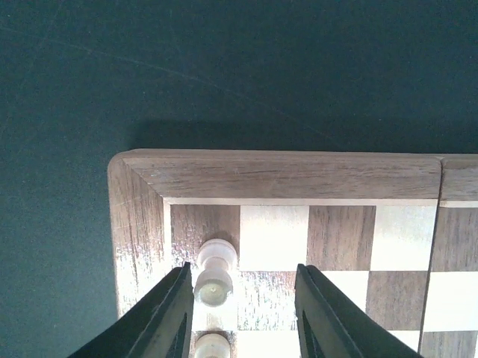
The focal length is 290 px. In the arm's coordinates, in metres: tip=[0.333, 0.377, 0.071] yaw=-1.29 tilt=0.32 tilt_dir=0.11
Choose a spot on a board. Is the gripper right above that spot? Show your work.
Board: at (385, 223)
Spot straight below the gripper: (239, 244)
Offset right in the image ≈ 0.065 m
Offset up in the image ≈ 0.008 m
Image right, in the arm's axes = (cos(yaw), sin(yaw)) = (cos(-1.29), sin(-1.29)) = (0.277, -0.961)
Image up, in the arm's axes = (-sin(yaw), cos(yaw)) = (0.961, 0.277)
Move = offset right × image right + offset up × image up = 0.065 × (0.277, -0.961) + 0.008 × (0.961, 0.277) = (0.026, -0.060) m
Target = tip + move = (0.333, 0.377) + (0.026, -0.060) = (0.359, 0.317) m
Length of the move = √(0.026² + (-0.060)²) = 0.065 m
Lined up (within 0.02 m)? 0.065 ≥ 0.02, so no
